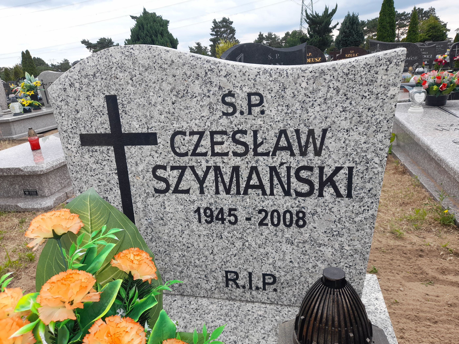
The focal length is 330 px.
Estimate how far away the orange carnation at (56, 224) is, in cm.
50.0
